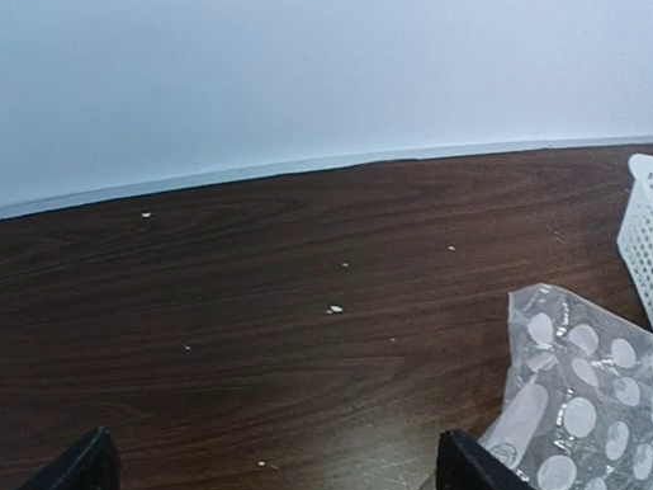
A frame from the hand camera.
Current distance from fingertips to the white basket @ column 644, row 229? (in cm) Leave out the unit.

44.5

